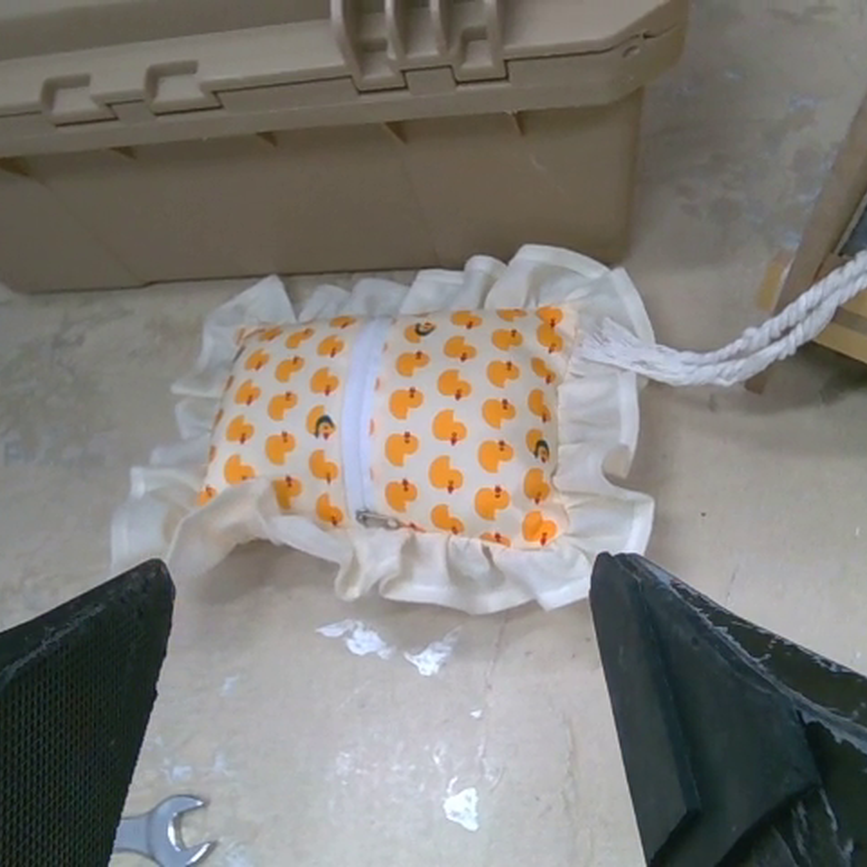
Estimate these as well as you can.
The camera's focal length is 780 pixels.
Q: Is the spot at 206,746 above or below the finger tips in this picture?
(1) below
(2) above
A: 1
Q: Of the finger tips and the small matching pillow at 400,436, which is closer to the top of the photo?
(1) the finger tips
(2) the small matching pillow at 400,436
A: 2
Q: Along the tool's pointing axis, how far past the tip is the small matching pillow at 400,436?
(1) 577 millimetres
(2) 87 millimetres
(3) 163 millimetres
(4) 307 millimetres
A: 3
